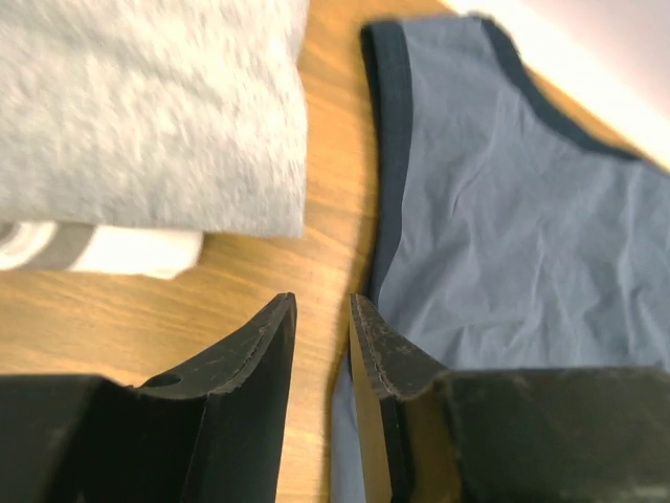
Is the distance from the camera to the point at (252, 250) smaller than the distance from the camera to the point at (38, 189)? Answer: No
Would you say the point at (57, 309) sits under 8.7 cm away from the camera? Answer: No
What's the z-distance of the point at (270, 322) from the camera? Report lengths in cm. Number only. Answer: 11.1
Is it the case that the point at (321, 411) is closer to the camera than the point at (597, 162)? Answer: Yes
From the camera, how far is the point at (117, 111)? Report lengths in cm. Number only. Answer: 14.1
